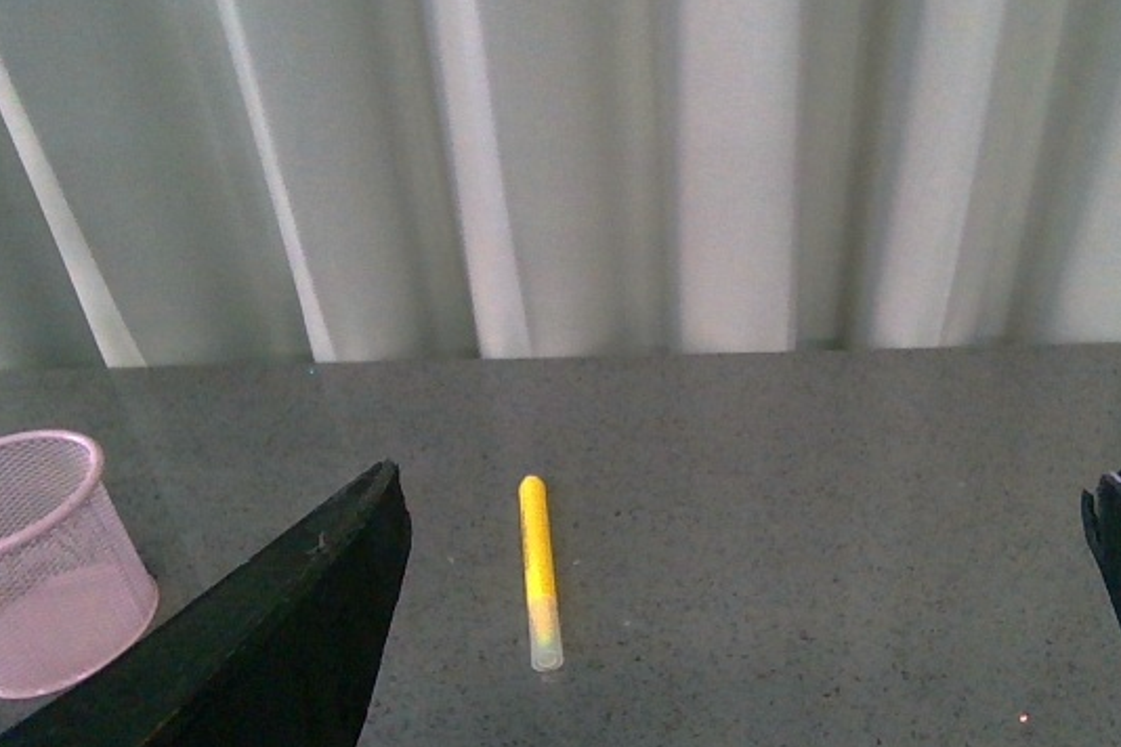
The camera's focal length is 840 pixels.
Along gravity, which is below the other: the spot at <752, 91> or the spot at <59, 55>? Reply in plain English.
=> It's the spot at <752, 91>.
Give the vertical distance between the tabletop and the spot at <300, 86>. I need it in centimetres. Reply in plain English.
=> Its height is 22.3 cm.
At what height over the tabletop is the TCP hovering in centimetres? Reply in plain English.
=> The tips are 28.4 cm up.
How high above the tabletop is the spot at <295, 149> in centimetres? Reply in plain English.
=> It's 18.2 cm up.
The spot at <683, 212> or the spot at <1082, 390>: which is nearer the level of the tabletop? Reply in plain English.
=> The spot at <1082, 390> is lower.
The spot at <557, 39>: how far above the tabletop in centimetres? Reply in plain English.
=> It's 24.8 cm up.
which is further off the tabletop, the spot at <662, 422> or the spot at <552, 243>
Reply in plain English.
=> The spot at <552, 243> is higher.
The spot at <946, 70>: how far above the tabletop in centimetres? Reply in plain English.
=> Its height is 22.5 cm.
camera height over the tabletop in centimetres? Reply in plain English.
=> It's 35.1 cm up.
